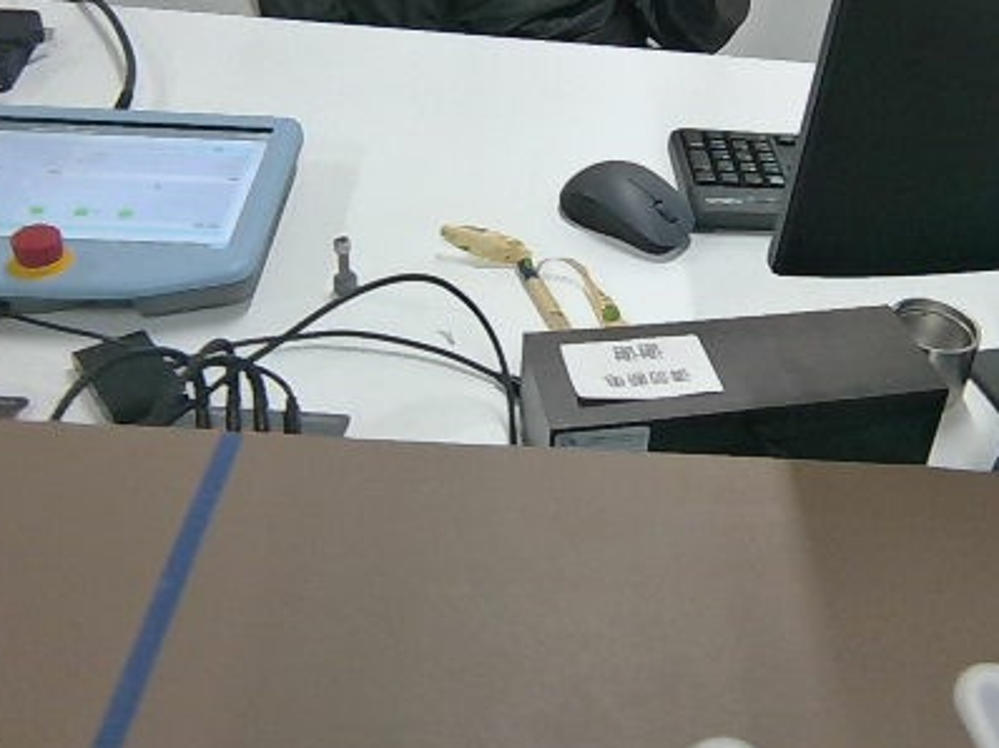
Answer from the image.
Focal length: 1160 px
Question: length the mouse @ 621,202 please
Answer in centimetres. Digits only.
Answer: 9.8

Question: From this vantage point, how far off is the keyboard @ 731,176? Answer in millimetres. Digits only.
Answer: 922

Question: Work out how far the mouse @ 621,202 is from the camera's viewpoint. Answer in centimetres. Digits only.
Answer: 85.4

